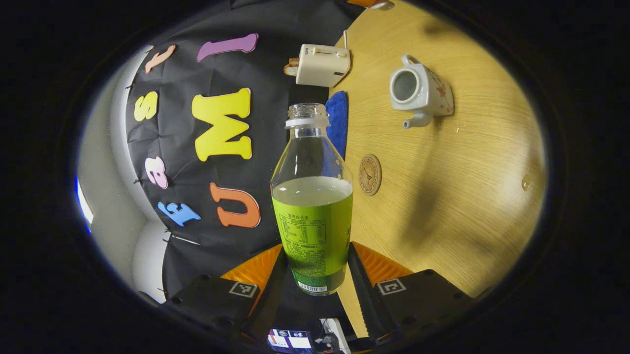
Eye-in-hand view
Operator: What's the z-distance of the spot at [427, 192] from the camera? No need to be exact.
Robot: 0.17 m.
Operator: From the camera's point of view, is the round cork coaster at [370, 174] or the spot at [241, 215] farther away?
Robot: The spot at [241, 215].
Operator: the depth at the spot at [236, 276]? No need to be exact.
Robot: 0.08 m.
Operator: How far back from the lens is the spot at [346, 258]? No need to be exact.
Robot: 0.12 m.
Operator: How much is the distance from the round cork coaster at [370, 174] to the spot at [404, 102]? No need to be exact.
Robot: 0.21 m.
Operator: What depth does the camera see the spot at [403, 155] at? No need to be exact.
Robot: 0.22 m.
Operator: Can you tell me whether the spot at [404, 102] or the spot at [236, 206] is closer to the camera?
Robot: The spot at [404, 102].
